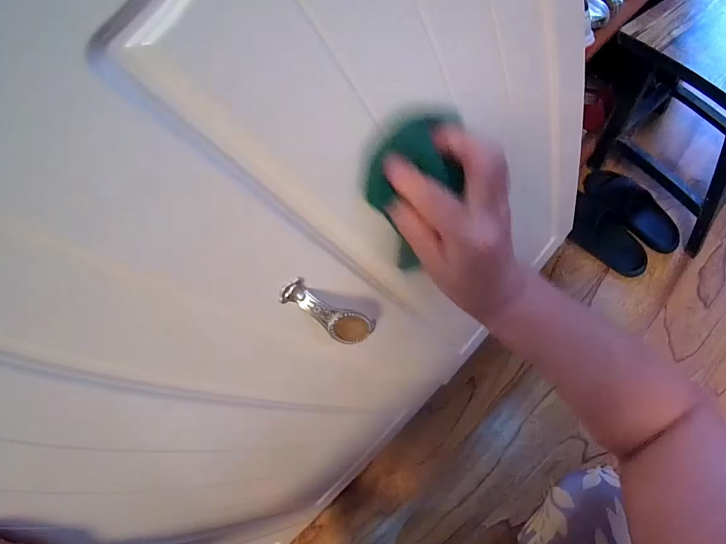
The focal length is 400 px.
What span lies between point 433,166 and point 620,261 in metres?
0.673

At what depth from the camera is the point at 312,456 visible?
0.473 metres

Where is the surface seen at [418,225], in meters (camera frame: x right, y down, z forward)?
(0.035, -0.030, 0.251)

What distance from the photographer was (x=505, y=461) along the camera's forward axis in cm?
67.7

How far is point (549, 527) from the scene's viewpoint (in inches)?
12.89

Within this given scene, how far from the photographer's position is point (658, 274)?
0.661m

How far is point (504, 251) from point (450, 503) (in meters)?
0.654

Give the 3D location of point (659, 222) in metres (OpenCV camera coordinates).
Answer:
(0.632, -0.128, 0.672)

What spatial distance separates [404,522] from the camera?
0.701m

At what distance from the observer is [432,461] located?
737mm

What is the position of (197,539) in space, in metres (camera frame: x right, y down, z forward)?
(-0.217, 0.315, 0.369)

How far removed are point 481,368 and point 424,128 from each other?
643 mm

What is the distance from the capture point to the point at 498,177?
0.234 m

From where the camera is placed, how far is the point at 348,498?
773mm

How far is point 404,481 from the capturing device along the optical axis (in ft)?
2.438

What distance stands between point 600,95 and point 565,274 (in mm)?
419
